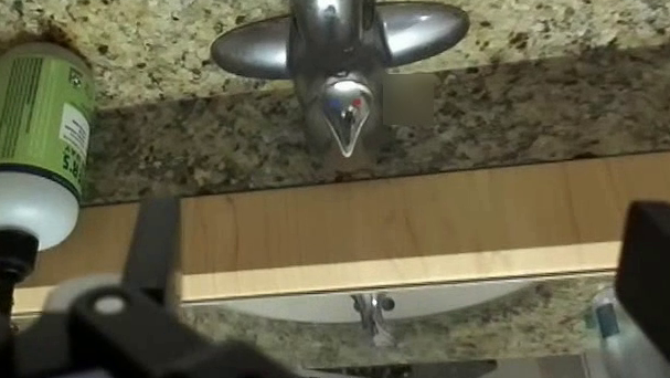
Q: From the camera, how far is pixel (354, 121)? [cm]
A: 41.2 cm
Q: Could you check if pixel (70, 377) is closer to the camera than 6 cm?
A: No
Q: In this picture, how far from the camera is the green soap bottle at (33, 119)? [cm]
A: 45.3 cm
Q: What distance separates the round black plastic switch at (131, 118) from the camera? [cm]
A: Not in view
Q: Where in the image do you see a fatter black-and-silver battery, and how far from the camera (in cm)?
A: Fatter black-and-silver battery not found
